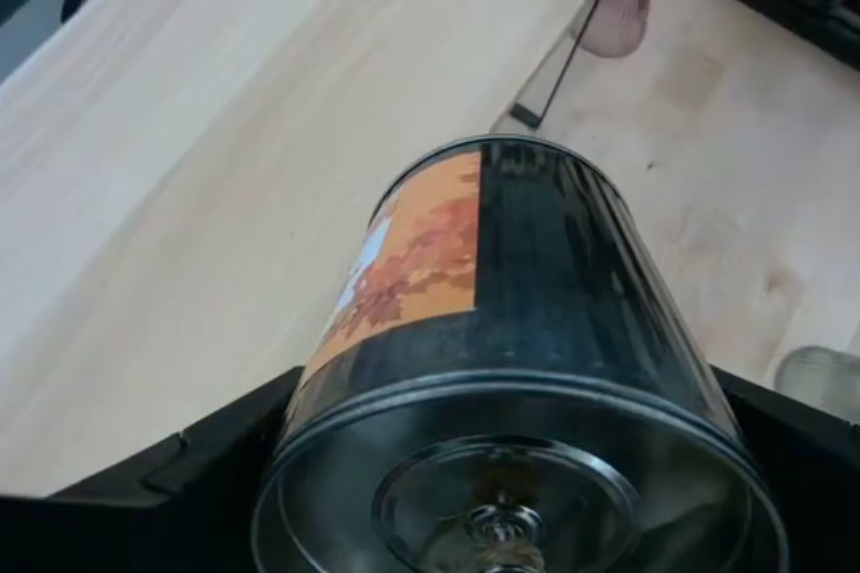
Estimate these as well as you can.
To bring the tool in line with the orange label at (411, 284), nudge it left.
